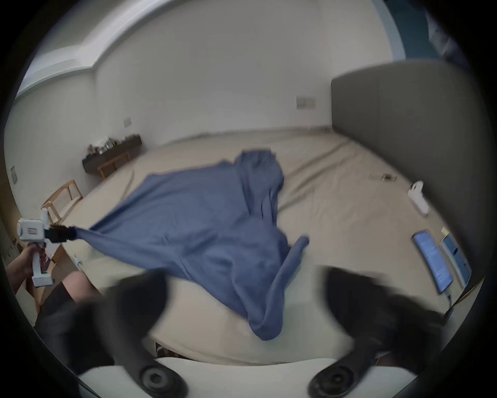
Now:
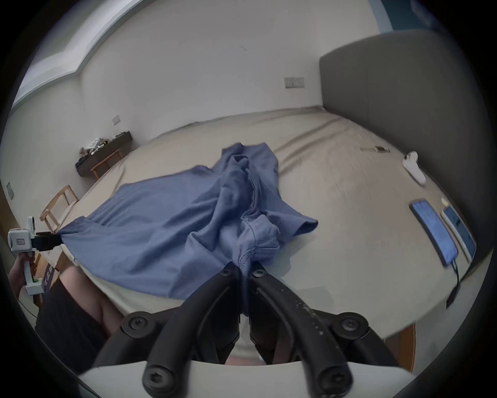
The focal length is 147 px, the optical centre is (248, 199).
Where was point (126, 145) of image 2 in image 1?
[135, 149]
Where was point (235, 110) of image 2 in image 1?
[246, 125]
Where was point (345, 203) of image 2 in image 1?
[352, 234]
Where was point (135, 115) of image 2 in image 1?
[146, 120]
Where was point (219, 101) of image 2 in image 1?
[230, 115]
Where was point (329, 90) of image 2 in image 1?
[339, 112]
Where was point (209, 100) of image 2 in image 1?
[221, 113]
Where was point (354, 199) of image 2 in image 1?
[360, 231]
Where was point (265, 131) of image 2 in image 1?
[276, 152]
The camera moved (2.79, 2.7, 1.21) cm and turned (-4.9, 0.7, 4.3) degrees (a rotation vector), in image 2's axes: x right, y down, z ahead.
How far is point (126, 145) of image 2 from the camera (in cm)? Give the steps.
Same point in image 1: (135, 149)
Lens distortion: too large to triangulate
Depth by eye: about 140.8 cm
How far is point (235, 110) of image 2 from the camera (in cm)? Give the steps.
Same point in image 1: (246, 125)
Lens distortion: too large to triangulate
Depth by eye: about 122.7 cm
